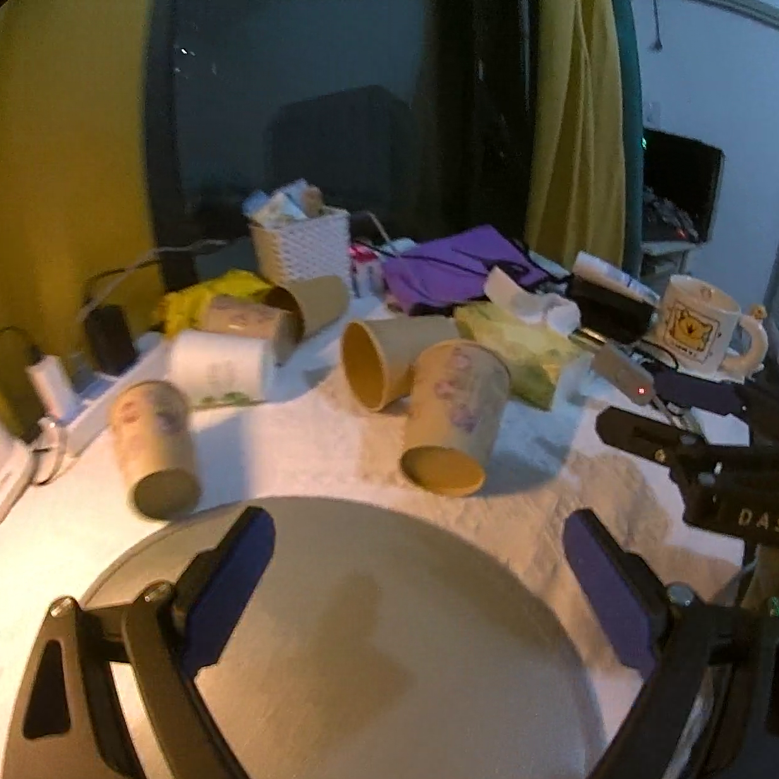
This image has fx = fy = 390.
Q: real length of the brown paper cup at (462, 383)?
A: 103 millimeters
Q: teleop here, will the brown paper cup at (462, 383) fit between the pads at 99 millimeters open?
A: Yes
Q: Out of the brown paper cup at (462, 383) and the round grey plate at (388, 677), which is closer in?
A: The round grey plate
